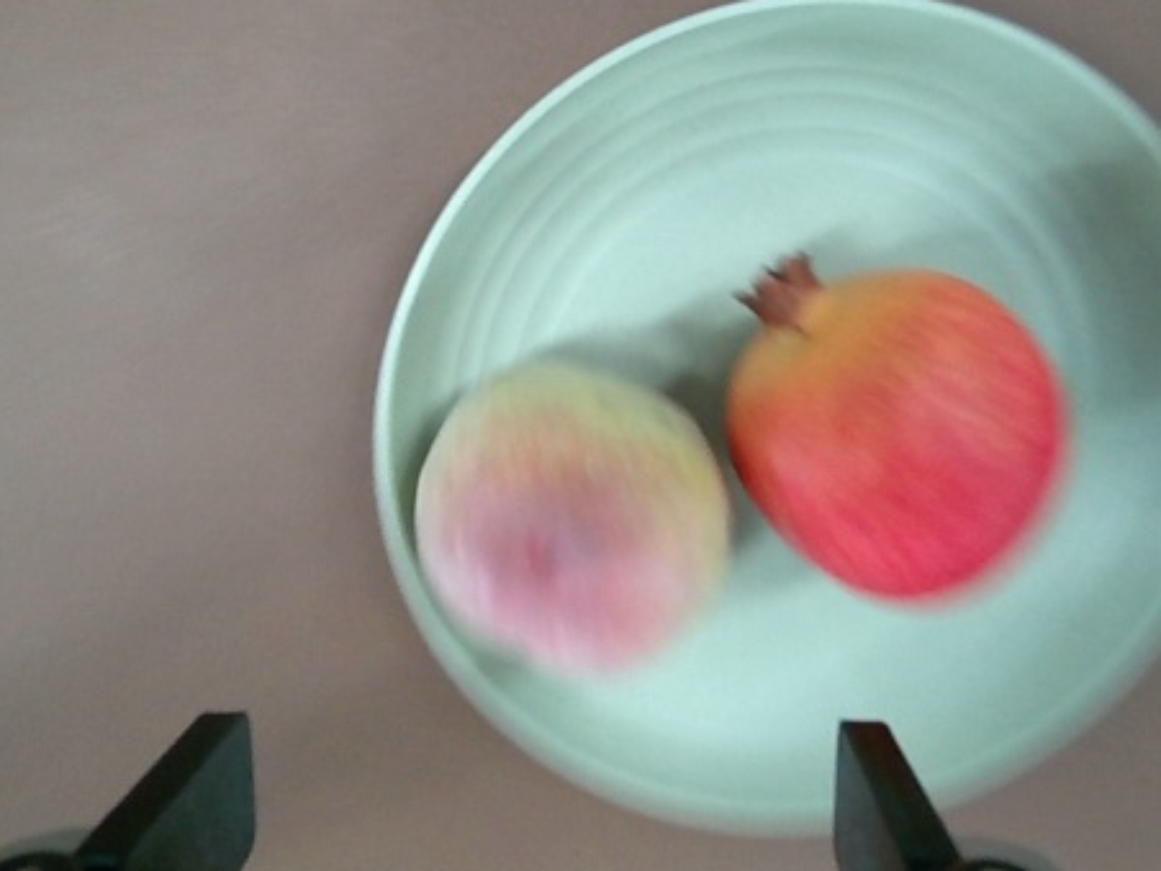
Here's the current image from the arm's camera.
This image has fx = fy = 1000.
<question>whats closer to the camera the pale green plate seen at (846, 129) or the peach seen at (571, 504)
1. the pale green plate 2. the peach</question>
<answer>2.</answer>
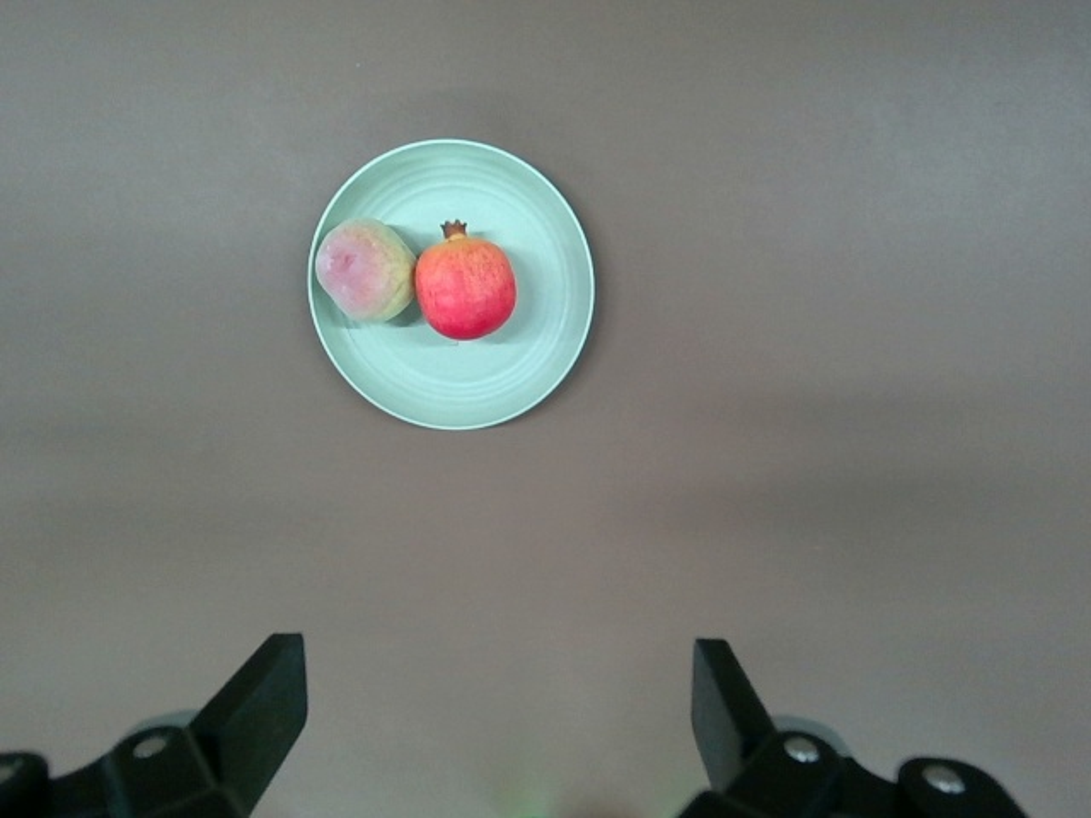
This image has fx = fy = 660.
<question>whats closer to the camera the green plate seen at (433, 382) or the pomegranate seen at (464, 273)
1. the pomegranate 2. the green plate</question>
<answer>1.</answer>
